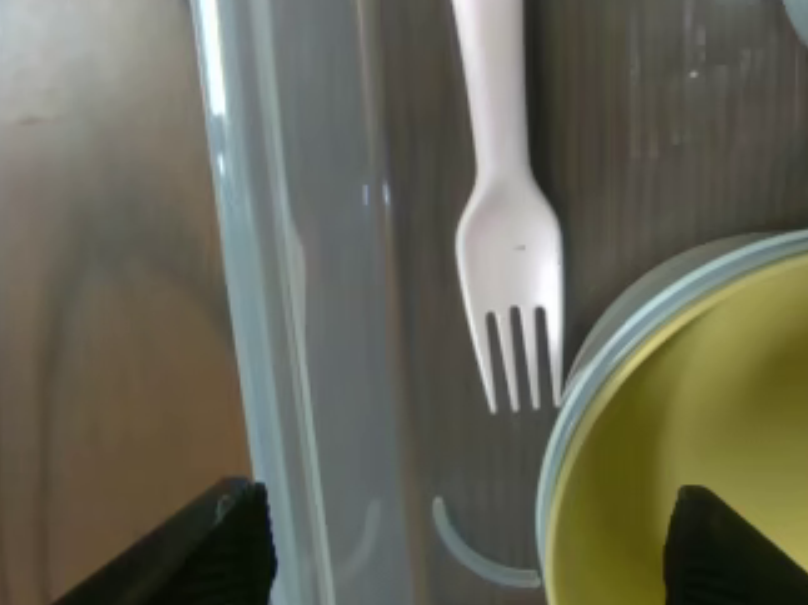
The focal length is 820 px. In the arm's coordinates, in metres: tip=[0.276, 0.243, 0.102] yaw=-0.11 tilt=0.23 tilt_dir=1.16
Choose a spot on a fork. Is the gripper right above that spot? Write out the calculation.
Fork: pixel (506, 238)
Where the gripper would land: (429, 296)
Error right in the image: about 0.018 m
Error up in the image: about 0.016 m
Image right, in the arm's axes = (cos(yaw), sin(yaw)) = (cos(-0.11), sin(-0.11)) = (0.994, -0.110)
Image up, in the arm's axes = (-sin(yaw), cos(yaw)) = (0.110, 0.994)
Move = error right * image right + error up * image up = 0.018 * (0.994, -0.110) + 0.016 * (0.110, 0.994) = (0.020, 0.014) m
Goal = tip + move = (0.276, 0.243) + (0.020, 0.014) = (0.296, 0.257) m
Length of the move = sqrt(0.020^2 + 0.014^2) = 0.024 m
Lined up (within 0.02 m)? 0.024 >= 0.02, so no
